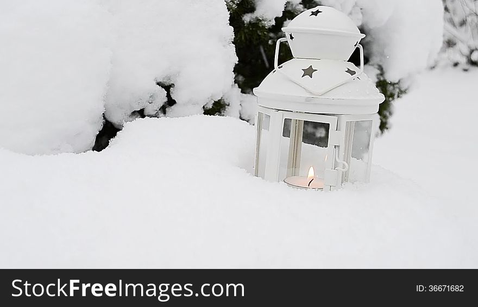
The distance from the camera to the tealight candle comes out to 85.9 centimeters.
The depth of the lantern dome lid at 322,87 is 79.1 centimeters.
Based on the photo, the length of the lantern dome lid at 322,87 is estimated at 13.9 centimeters.
